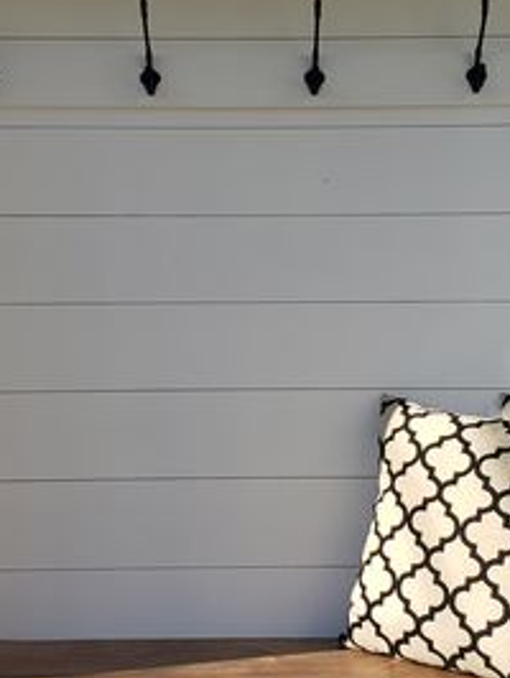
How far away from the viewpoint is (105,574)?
235cm

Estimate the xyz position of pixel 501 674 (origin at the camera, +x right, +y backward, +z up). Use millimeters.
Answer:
(404, -1985, -550)

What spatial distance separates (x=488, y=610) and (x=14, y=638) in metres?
0.92

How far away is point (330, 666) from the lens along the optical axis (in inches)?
83.1

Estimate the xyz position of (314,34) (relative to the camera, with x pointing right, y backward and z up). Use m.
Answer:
(0.12, -2.30, 0.58)

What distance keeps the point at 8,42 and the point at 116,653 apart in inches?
46.0

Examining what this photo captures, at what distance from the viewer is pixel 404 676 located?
2.04m

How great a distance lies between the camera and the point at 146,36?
2.25 m

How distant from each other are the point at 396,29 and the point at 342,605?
111cm

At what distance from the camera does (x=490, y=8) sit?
230 cm

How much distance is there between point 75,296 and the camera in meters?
2.35

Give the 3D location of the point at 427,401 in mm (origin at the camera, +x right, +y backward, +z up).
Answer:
(333, -2324, -120)

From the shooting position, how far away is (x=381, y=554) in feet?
7.03

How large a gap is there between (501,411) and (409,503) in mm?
303

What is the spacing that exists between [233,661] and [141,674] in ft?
0.56

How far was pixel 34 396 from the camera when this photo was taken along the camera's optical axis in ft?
7.71

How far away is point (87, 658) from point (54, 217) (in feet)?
2.71

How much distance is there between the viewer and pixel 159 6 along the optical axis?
7.61 ft
